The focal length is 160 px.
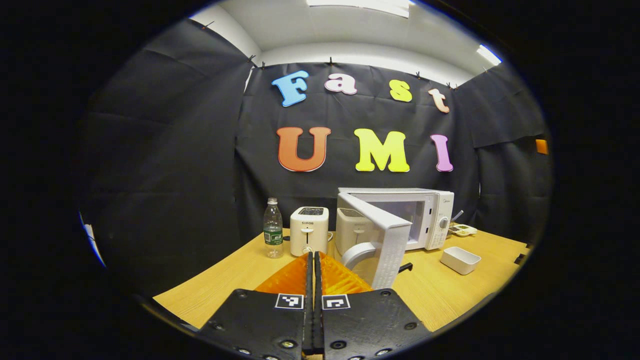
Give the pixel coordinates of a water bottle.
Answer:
[273, 227]

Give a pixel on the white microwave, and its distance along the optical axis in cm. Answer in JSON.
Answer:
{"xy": [432, 220], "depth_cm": 41.2}

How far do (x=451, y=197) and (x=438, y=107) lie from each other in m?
0.981

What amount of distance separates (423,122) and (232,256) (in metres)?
1.284

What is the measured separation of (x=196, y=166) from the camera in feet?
1.869

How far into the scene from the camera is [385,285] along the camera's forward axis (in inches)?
4.68

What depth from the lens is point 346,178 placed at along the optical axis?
33.31 inches

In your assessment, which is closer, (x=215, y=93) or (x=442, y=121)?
(x=215, y=93)

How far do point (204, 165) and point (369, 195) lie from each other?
2.318ft

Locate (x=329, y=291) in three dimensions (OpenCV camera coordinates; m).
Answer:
(0.008, 0.074, 0.075)

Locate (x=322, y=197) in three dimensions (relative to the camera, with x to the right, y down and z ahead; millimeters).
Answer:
(29, 86, 831)

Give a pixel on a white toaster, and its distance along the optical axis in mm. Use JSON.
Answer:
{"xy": [309, 231], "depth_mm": 431}

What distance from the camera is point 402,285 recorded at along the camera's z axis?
258 mm

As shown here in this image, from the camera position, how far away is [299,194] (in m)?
0.827

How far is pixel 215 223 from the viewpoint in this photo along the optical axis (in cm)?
64.7

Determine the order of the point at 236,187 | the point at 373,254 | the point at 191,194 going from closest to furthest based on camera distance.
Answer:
the point at 373,254 < the point at 191,194 < the point at 236,187

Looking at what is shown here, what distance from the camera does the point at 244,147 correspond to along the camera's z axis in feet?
2.594

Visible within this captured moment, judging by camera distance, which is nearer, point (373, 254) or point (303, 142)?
point (373, 254)

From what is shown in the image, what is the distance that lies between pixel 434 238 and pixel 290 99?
3.540 ft

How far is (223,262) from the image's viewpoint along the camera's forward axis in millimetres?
340
